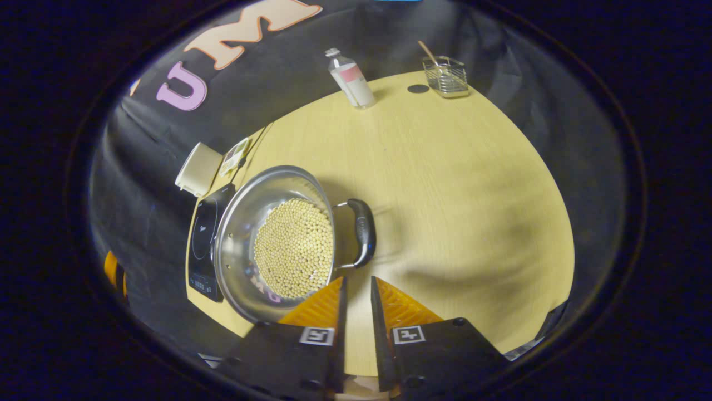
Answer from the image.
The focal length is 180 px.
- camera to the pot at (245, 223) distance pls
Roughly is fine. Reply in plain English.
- The pot at (245, 223) sits 32cm from the camera.
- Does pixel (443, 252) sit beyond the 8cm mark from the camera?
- yep
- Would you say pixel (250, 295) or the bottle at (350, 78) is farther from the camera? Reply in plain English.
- Of pixel (250, 295) and the bottle at (350, 78), the one with the larger depth is the bottle at (350, 78).
